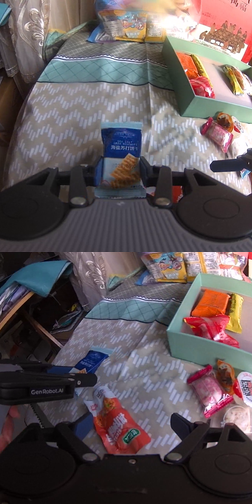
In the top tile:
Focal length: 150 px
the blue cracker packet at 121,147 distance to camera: 5.6 inches
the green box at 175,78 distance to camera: 11.0 inches
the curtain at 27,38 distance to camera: 12.6 inches
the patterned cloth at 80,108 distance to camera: 9.4 inches
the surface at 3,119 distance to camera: 18.3 inches
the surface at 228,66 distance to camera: 14.4 inches
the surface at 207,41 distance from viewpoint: 18.1 inches
